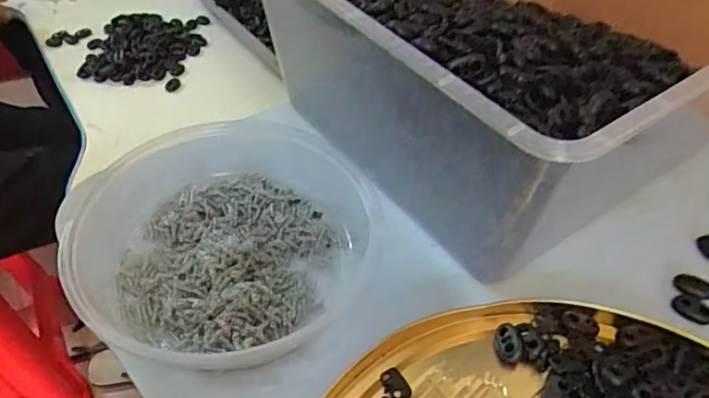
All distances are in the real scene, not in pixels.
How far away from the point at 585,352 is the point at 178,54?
0.57 m

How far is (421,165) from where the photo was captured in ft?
1.19

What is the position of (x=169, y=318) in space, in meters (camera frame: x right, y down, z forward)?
(-0.111, 0.072, 0.328)

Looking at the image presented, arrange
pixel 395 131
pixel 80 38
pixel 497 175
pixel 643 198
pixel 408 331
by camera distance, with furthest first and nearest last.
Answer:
pixel 80 38 > pixel 643 198 > pixel 395 131 > pixel 408 331 > pixel 497 175

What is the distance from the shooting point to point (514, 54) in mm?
308

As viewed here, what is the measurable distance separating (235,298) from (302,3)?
18.7cm

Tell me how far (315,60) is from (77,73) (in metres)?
0.42

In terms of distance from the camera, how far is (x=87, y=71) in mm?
666

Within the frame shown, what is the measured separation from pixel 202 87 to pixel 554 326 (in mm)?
475

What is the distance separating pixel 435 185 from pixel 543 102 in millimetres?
84

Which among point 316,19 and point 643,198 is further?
point 643,198

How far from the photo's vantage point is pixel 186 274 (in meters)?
0.34

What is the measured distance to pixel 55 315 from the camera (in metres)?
1.09

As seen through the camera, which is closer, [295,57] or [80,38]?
[295,57]

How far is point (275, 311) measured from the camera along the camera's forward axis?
1.089ft

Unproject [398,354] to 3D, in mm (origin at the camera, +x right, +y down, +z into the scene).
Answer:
(25, 90, 324)

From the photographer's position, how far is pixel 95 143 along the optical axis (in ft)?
1.91

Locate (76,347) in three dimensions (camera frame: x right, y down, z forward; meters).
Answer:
(-0.564, 0.302, 1.090)

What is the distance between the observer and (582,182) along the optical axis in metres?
0.39

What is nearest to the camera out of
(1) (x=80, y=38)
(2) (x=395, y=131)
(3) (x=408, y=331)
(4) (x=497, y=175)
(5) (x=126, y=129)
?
(4) (x=497, y=175)

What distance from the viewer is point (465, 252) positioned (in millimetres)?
359

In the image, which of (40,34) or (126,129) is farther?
(40,34)

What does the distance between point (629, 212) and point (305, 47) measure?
0.26 metres
